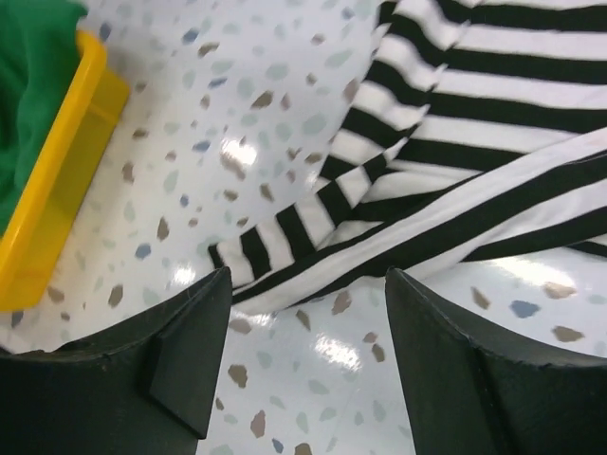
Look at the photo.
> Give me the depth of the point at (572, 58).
10.8 inches
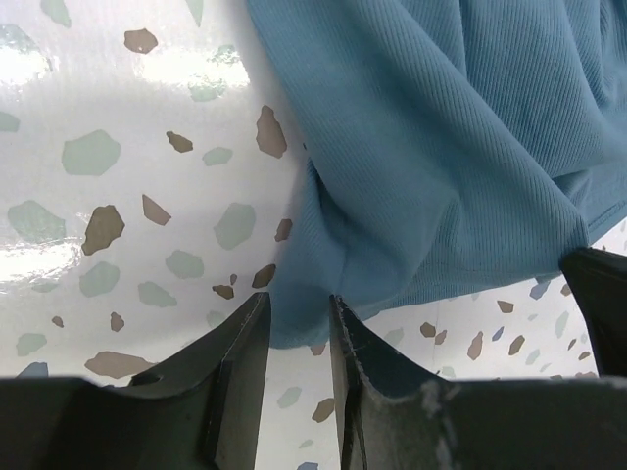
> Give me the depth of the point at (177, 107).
5.5 inches
